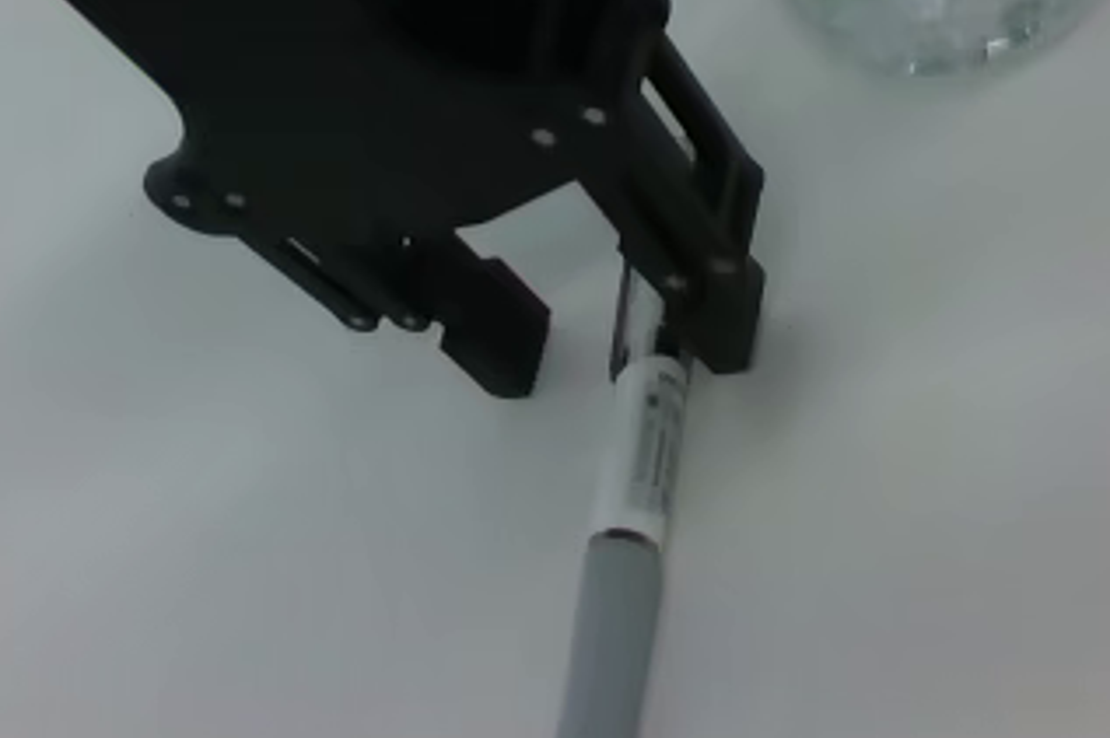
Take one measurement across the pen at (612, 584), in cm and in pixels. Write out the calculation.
Physical span ≈ 1.3 cm
Edge pixels: (580, 579), (663, 592)
Apparent span = sqrt((663 - 580)^2 + (592 - 579)^2) = 84 px
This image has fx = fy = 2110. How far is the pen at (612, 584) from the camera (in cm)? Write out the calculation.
Depth = focal length * physical span / apparent span = 2110 * 1.3 / 84 = 32.7 cm
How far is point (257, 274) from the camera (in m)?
0.437
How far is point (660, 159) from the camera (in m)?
0.307
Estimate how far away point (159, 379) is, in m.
0.430
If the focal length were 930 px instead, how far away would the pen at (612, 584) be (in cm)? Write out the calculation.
Depth = focal length * physical span / apparent span = 930 * 1.3 / 84 = 14.4 cm
